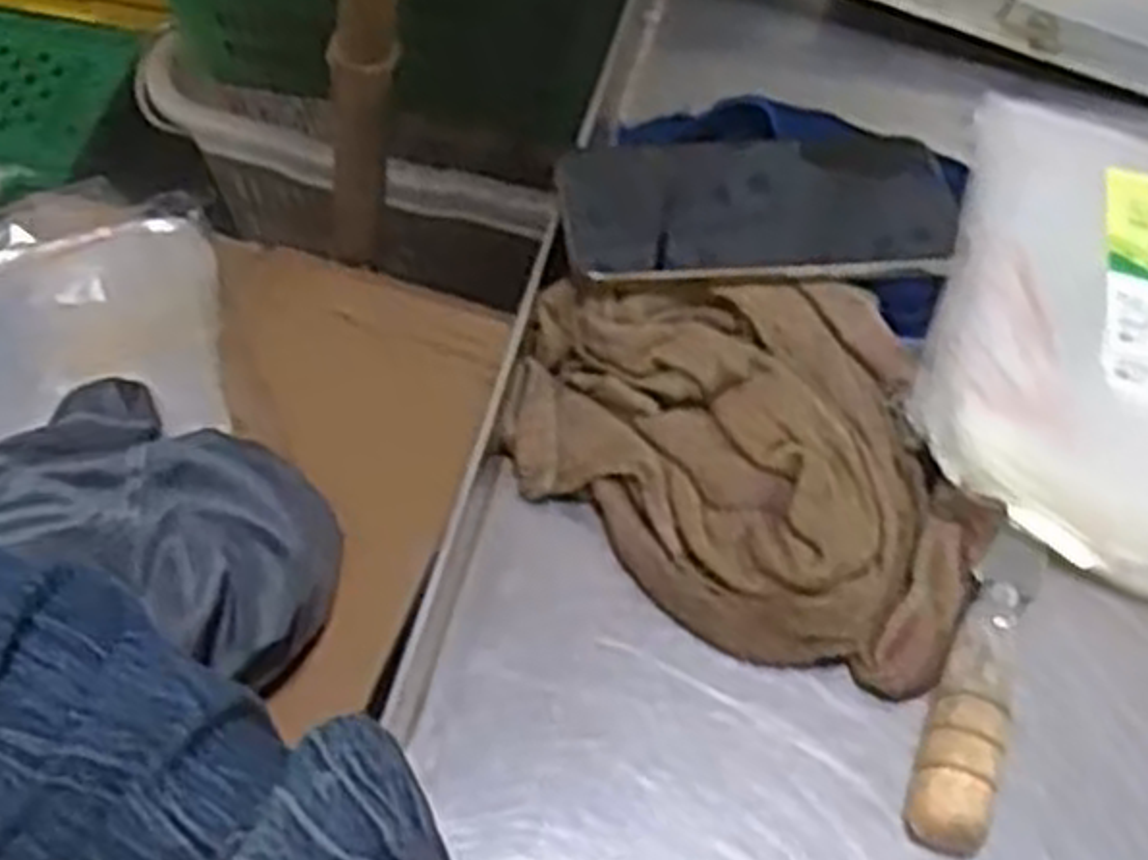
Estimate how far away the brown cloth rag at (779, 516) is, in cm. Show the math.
Endpoints: (521, 496), (968, 496)
Physical span ≈ 16.7 cm
Apparent span = 968 - 521 = 447 px
Focal length ≈ 1420 px
Distance from the camera = focal length * physical span / apparent span = 1420 * 16.7 / 447 = 53.1 cm
